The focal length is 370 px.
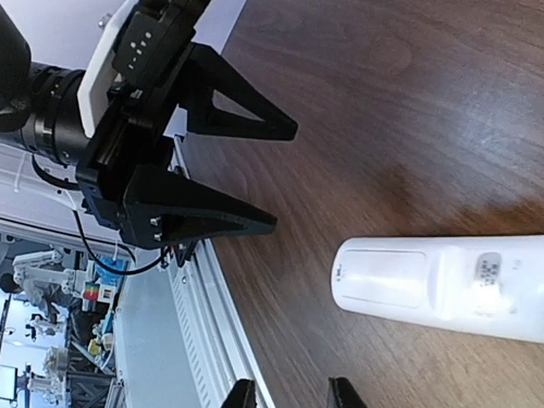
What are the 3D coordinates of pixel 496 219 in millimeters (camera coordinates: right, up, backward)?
(109, -8, -156)

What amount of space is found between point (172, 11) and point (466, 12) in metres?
0.183

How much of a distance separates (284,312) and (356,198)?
0.361 ft

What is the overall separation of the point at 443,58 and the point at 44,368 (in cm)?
383.6

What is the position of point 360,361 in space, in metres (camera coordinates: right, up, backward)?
(0.054, -0.097, -0.209)

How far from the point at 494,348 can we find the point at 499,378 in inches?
0.57

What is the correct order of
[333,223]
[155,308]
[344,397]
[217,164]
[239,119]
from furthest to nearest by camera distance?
1. [155,308]
2. [217,164]
3. [333,223]
4. [239,119]
5. [344,397]

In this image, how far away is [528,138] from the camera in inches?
5.80

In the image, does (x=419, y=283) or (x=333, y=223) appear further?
(x=333, y=223)

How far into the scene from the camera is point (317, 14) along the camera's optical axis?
348 mm

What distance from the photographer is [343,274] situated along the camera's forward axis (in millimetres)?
208

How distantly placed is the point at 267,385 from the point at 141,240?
17.4 cm

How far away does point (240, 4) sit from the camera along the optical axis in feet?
1.929

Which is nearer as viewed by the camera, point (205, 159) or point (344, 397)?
point (344, 397)

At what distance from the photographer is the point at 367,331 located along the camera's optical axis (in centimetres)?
21.1

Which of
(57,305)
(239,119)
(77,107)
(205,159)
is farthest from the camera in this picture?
(57,305)

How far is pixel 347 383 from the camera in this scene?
0.282 feet

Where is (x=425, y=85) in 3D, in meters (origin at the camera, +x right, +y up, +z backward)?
(0.097, 0.075, -0.211)

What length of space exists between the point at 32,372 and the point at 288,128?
12.289 ft

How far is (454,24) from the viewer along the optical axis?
0.196 meters

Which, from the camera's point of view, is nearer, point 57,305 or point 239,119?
point 239,119

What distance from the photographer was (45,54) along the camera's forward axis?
1.759ft

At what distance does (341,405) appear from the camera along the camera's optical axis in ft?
0.248
